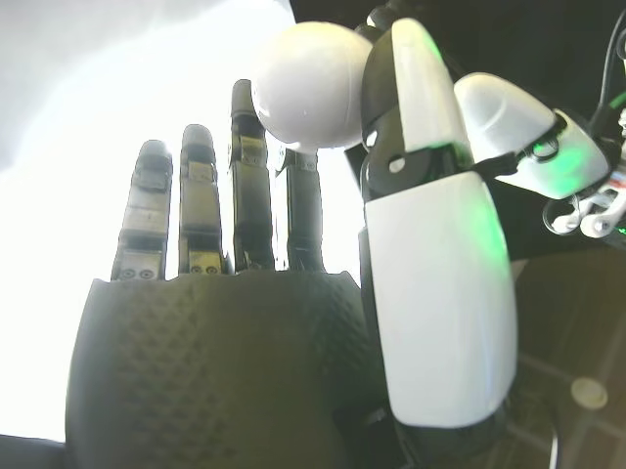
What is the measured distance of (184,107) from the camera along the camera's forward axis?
1.106 ft

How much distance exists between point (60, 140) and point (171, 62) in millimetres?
136

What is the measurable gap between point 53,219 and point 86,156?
71 millimetres

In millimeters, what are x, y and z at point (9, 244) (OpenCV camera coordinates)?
(-296, -7, 285)

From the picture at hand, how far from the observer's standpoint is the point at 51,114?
0.916ft

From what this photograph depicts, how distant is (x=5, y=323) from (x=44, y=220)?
116 mm

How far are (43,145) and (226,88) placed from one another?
0.194 metres

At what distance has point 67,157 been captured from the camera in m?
0.294

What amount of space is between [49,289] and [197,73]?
0.916 feet

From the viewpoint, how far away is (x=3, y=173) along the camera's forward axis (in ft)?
0.887

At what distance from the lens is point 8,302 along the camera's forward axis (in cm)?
29.6

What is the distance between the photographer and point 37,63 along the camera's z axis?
0.867ft

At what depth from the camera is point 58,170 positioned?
29.2cm

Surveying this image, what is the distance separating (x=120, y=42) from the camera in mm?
292

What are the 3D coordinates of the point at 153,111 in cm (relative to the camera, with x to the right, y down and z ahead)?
(-17.0, -14.8, 32.1)

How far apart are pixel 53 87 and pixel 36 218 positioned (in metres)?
0.126

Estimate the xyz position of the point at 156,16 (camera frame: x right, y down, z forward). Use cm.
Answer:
(-16.0, -23.9, 30.1)

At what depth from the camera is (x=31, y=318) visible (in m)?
0.311
